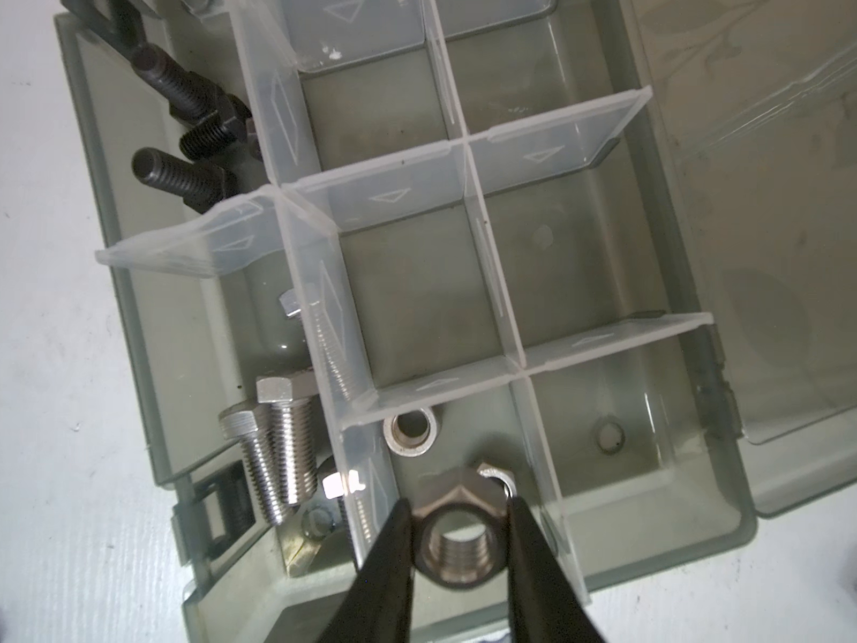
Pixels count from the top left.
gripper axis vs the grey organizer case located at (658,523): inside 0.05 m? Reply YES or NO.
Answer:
NO.
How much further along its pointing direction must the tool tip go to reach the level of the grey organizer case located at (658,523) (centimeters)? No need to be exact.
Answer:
~3 cm.
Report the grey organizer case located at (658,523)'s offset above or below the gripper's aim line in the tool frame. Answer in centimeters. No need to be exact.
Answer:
Down: 5 cm.
